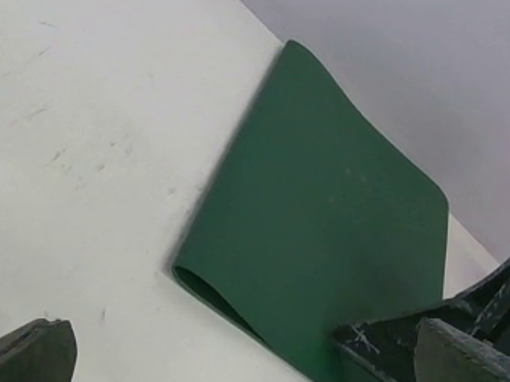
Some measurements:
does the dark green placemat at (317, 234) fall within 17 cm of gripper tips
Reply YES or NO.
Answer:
NO
